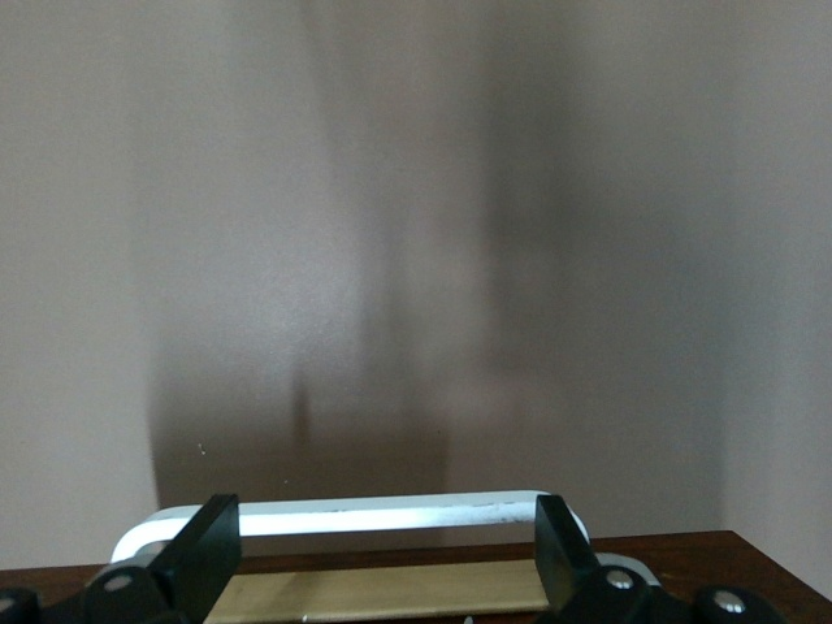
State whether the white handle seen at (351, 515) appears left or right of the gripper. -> left
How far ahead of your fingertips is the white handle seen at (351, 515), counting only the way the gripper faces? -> ~0.009 meters
